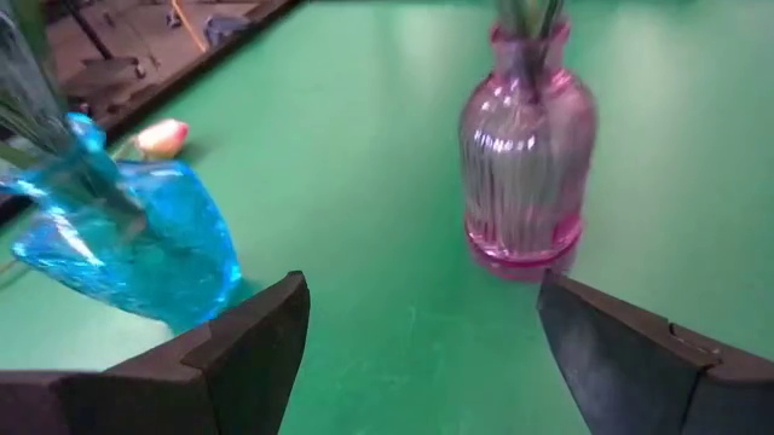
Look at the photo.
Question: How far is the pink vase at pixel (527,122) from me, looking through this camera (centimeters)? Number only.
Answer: 15.5

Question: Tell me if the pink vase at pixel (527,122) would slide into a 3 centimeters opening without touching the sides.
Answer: nope

